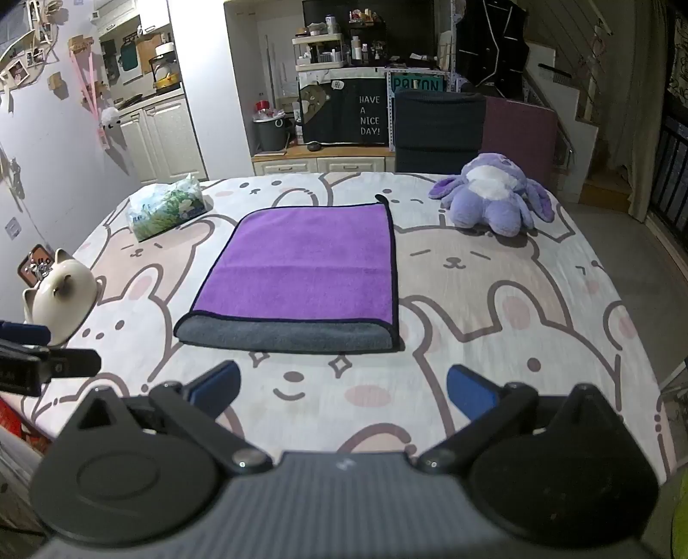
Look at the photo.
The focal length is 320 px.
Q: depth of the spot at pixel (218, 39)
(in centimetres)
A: 152.2 centimetres
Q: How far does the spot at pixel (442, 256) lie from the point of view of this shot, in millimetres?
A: 493 millimetres
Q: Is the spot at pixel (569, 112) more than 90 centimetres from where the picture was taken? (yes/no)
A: yes
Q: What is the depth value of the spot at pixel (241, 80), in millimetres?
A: 1824 millimetres
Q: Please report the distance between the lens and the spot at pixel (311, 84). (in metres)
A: 1.853 metres
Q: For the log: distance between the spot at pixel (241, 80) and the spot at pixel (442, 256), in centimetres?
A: 215.9 centimetres
